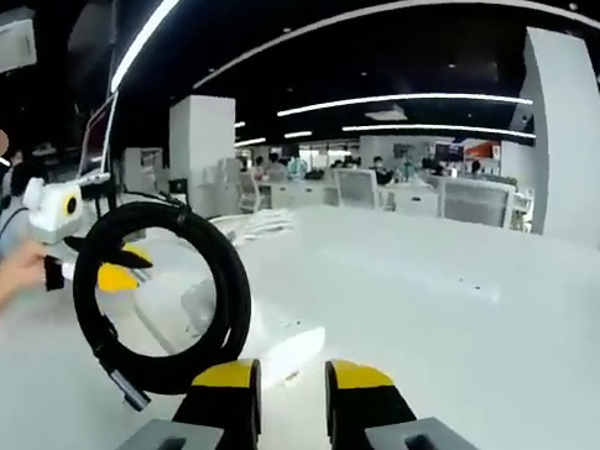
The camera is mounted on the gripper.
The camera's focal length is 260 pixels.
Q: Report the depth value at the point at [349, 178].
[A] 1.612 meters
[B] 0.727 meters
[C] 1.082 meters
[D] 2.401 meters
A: [D]
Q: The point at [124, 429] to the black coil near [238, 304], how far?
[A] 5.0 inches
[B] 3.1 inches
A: [A]
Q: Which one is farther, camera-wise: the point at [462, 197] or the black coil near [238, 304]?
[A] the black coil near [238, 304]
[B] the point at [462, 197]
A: [B]
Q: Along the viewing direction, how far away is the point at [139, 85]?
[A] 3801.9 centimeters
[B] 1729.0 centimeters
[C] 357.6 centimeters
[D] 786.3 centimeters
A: [C]
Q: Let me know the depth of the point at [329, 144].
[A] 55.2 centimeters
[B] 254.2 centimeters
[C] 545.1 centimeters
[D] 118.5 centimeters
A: [C]
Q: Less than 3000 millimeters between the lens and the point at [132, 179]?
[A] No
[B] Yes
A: [A]
